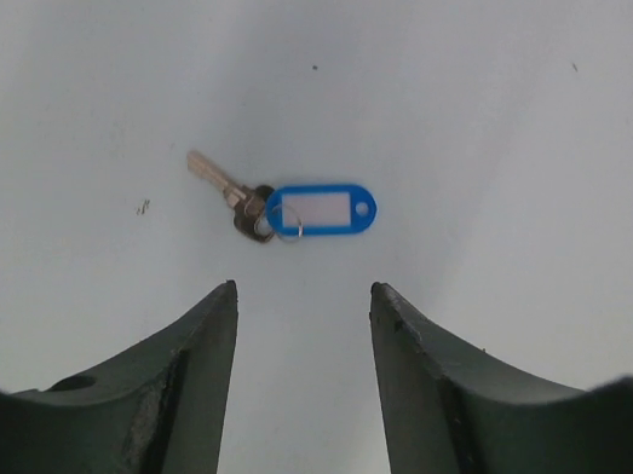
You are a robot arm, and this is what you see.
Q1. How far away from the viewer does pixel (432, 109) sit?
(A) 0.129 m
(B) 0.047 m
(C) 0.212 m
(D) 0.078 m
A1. C

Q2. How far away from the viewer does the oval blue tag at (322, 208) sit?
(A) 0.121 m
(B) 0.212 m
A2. B

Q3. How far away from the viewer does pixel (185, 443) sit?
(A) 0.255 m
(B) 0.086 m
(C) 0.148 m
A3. B

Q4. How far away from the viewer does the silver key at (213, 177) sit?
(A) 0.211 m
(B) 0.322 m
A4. A

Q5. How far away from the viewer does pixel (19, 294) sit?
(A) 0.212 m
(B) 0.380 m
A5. A

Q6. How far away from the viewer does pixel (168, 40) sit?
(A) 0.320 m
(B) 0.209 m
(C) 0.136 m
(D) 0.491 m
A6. B

